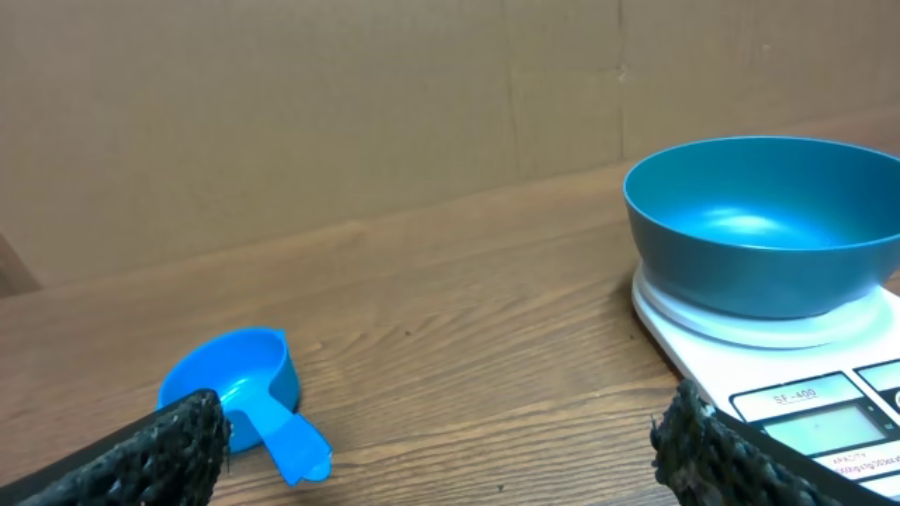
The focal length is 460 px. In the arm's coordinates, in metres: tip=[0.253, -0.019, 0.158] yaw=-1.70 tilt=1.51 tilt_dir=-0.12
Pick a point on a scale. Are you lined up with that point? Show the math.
Scale: pixel (798, 374)
Where the gripper would land if lowered straight down: below the image
Gap right in the image ≈ 0.177 m
Gap up in the image ≈ 0.126 m
Image right, in the arm's axes = (cos(yaw), sin(yaw)) = (cos(-1.70), sin(-1.70)) = (-0.129, -0.992)
Image up, in the arm's axes = (-sin(yaw), cos(yaw)) = (0.992, -0.129)
Move = gap right · image right + gap up · image up = 0.177 · (-0.129, -0.992) + 0.126 · (0.992, -0.129) = (0.102, -0.192) m
Goal = tip + move = (0.253, -0.019) + (0.102, -0.192) = (0.355, -0.211) m
Length of the move = √(0.102² + (-0.192)²) = 0.217 m
Lined up (within 0.02 m)? 0.217 ≥ 0.02, so no
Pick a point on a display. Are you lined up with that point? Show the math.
Display: pixel (830, 429)
Where the gripper would land if lowered straight down: below the image
Gap right in the image ≈ 0.173 m
Gap up in the image ≈ 0.092 m
Image right, in the arm's axes = (cos(yaw), sin(yaw)) = (cos(-1.70), sin(-1.70)) = (-0.129, -0.992)
Image up, in the arm's axes = (-sin(yaw), cos(yaw)) = (0.992, -0.129)
Move = gap right · image right + gap up · image up = 0.173 · (-0.129, -0.992) + 0.092 · (0.992, -0.129) = (0.069, -0.183) m
Goal = tip + move = (0.253, -0.019) + (0.069, -0.183) = (0.322, -0.202) m
Length of the move = √(0.069² + (-0.183)²) = 0.196 m
Lined up (within 0.02 m)? 0.196 ≥ 0.02, so no
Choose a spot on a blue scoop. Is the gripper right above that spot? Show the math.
Blue scoop: pixel (242, 366)
Where the gripper would land if lowered straight down: below the image
Gap right in the image ≈ -0.189 m
Gap up in the image ≈ 0.197 m
Image right, in the arm's axes = (cos(yaw), sin(yaw)) = (cos(-1.70), sin(-1.70)) = (-0.129, -0.992)
Image up, in the arm's axes = (-sin(yaw), cos(yaw)) = (0.992, -0.129)
Move = gap right · image right + gap up · image up = -0.189 · (-0.129, -0.992) + 0.197 · (0.992, -0.129) = (0.220, 0.162) m
Goal = tip + move = (0.253, -0.019) + (0.220, 0.162) = (0.473, 0.143) m
Length of the move = √(0.220² + 0.162²) = 0.273 m
Lined up (within 0.02 m)? 0.273 ≥ 0.02, so no
